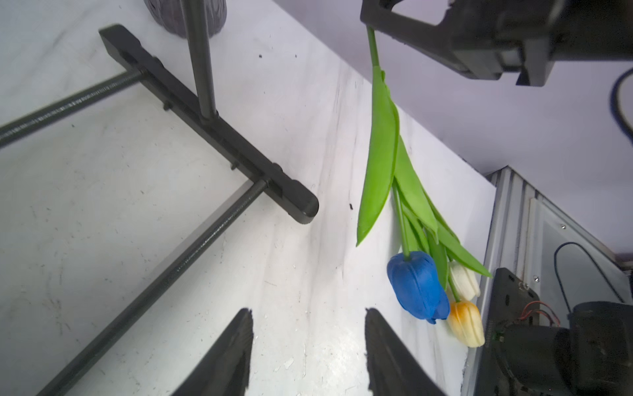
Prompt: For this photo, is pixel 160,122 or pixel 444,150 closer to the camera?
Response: pixel 160,122

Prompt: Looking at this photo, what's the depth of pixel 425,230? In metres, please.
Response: 0.294 m

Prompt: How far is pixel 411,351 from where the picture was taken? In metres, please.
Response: 0.248 m

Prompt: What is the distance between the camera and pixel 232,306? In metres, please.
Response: 0.211 m

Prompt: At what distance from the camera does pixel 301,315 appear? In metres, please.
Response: 0.227 m

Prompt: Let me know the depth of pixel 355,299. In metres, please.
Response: 0.250 m

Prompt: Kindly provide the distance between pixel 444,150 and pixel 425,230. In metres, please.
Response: 0.185 m

